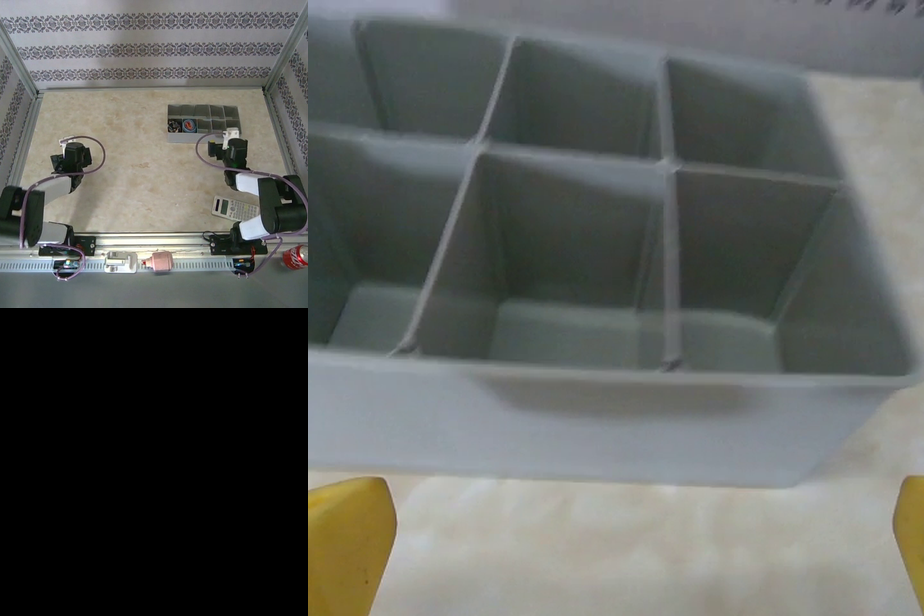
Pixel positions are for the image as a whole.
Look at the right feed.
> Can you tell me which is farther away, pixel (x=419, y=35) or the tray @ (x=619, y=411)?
Pixel (x=419, y=35).
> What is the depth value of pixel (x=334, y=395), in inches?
5.0 in.
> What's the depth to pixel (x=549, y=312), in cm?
21.9 cm.
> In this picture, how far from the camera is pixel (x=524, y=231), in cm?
18.6 cm.
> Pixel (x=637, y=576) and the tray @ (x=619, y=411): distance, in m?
0.067 m.
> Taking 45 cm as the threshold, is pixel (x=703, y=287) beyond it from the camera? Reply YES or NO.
NO.
